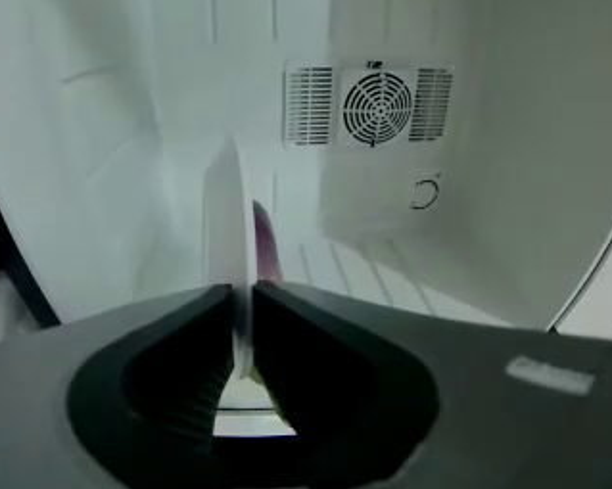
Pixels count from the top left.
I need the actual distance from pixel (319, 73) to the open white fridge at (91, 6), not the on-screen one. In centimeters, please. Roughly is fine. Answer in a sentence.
The distance of pixel (319, 73) from the open white fridge at (91, 6) is about 21 cm.
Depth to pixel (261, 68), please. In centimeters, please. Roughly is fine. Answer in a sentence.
In camera coordinates, pixel (261, 68) has a depth of 24 cm.
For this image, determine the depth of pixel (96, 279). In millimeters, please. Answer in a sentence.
From the viewpoint of this photo, pixel (96, 279) is 167 mm away.
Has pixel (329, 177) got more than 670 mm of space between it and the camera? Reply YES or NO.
NO
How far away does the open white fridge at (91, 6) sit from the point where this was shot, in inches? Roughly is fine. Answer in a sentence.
The depth of the open white fridge at (91, 6) is 4 in.
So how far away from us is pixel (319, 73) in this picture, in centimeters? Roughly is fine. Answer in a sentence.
In this image, the depth of pixel (319, 73) is roughly 26 cm.
